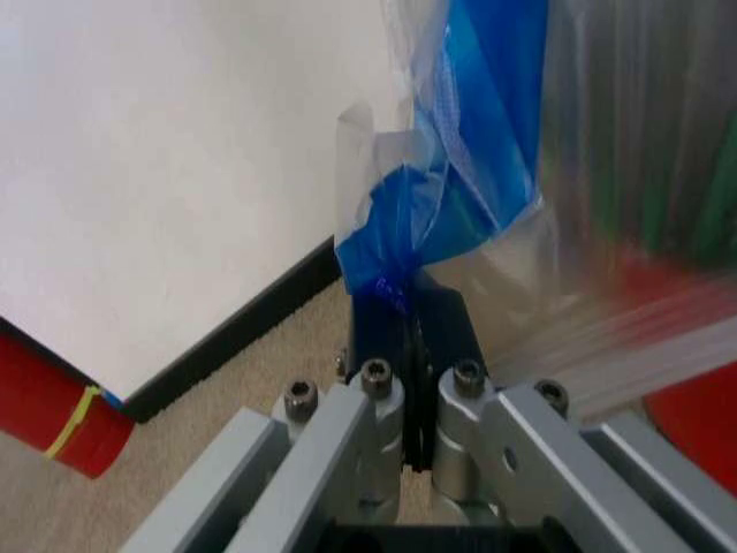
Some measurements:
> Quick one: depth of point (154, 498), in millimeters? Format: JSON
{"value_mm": 531}
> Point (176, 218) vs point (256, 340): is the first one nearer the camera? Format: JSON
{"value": true}
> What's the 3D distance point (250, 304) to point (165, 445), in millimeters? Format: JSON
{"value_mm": 229}
